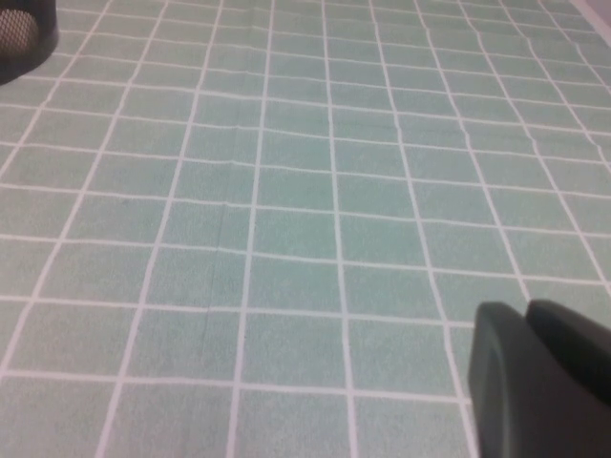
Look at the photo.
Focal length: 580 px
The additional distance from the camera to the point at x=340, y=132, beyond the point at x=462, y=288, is 4.0 inches.
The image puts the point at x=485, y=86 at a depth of 19.2 inches.
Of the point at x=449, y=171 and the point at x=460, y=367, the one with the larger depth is the point at x=449, y=171.
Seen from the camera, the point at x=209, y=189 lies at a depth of 13.8 inches.
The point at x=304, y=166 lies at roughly 14.9 inches from the camera.
